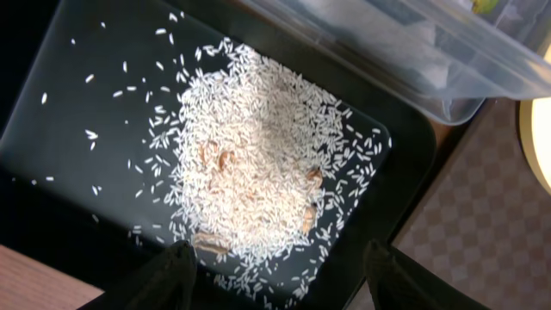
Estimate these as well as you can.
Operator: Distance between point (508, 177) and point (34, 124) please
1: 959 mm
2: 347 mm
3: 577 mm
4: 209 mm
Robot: 2
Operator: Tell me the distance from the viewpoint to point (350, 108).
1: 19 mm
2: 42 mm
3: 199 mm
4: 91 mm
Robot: 3
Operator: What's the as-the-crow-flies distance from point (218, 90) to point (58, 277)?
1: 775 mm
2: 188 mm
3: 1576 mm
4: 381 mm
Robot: 2
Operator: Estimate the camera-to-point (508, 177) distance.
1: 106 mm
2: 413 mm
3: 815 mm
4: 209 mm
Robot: 4
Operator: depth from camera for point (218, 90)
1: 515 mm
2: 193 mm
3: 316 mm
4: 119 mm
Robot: 2
